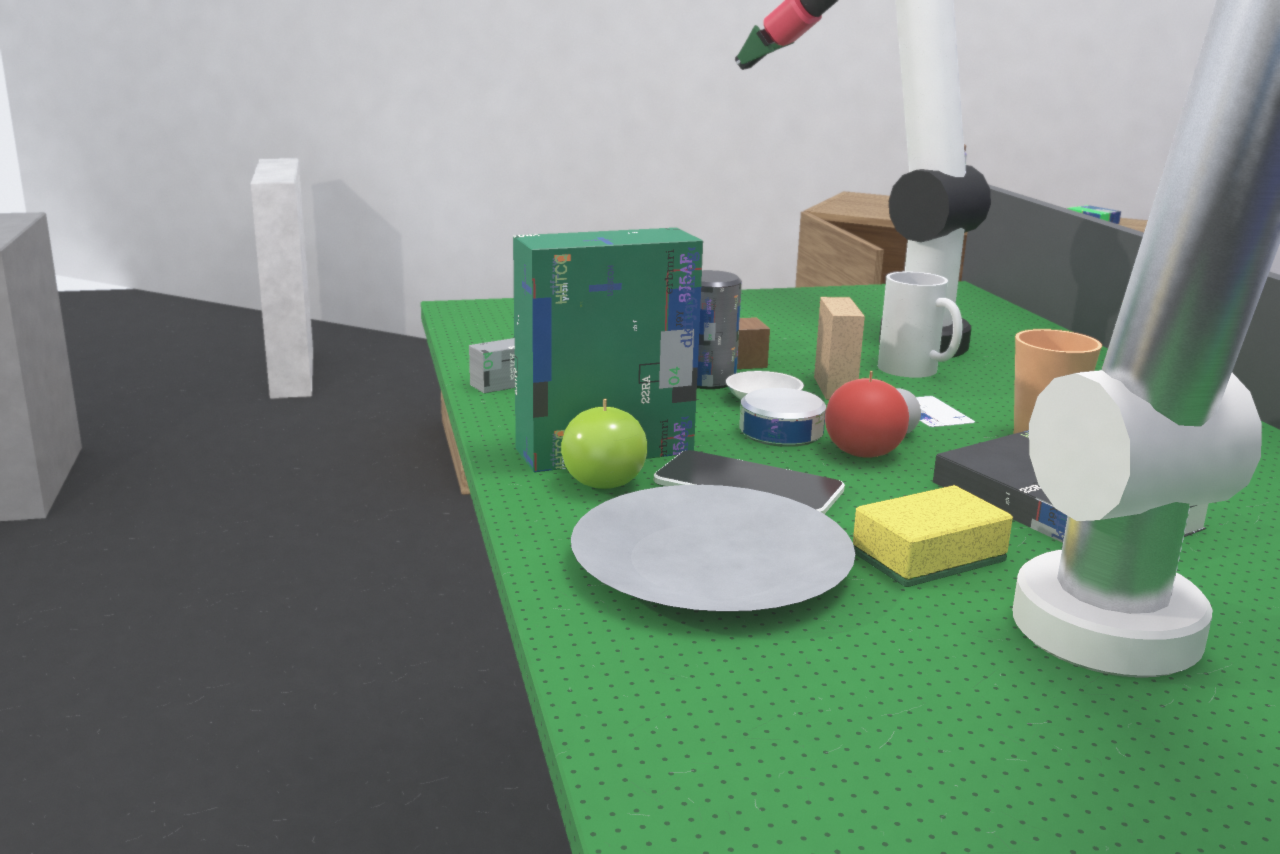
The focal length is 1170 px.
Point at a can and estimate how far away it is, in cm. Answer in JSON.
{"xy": [718, 328], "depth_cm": 128.3}
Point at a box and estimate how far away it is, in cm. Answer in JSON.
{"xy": [606, 335], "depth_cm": 105.4}
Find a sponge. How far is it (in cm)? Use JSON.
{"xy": [931, 535], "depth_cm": 88.0}
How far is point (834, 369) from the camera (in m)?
1.275
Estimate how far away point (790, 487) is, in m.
1.037
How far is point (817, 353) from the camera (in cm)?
134.0
